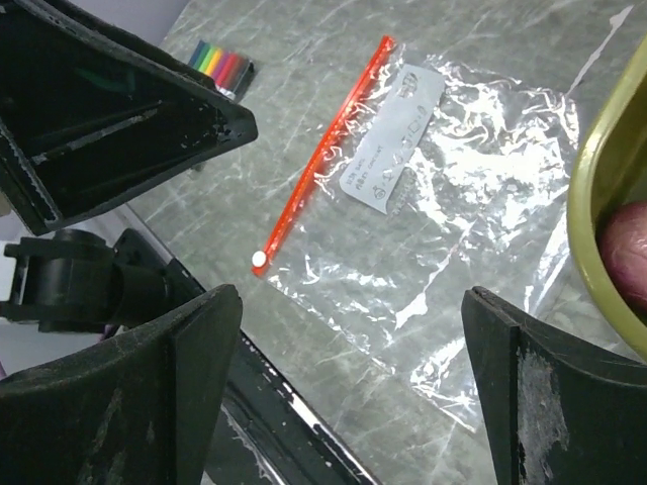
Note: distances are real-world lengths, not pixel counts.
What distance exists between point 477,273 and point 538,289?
4.8cm

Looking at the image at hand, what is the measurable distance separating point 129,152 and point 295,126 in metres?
0.33

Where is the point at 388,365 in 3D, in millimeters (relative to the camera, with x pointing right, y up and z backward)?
(55, -103, -365)

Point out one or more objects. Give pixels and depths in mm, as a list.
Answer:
- white slider [259,259]: 445 mm

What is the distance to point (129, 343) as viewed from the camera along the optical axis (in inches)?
3.84

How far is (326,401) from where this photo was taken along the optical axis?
38.5cm

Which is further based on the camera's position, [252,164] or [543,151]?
[252,164]

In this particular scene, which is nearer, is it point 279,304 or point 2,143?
point 2,143

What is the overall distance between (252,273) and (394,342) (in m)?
0.17

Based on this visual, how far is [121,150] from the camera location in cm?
15.8

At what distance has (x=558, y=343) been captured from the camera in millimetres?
86

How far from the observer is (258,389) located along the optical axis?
16.56 inches

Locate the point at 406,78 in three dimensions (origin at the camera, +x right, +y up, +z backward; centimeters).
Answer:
(8.0, 15.8, -41.5)

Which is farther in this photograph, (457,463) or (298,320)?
(298,320)

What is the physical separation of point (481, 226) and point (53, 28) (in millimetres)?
305

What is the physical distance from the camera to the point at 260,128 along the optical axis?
494mm

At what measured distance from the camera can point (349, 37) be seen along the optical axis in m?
0.46

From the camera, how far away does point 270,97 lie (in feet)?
1.63
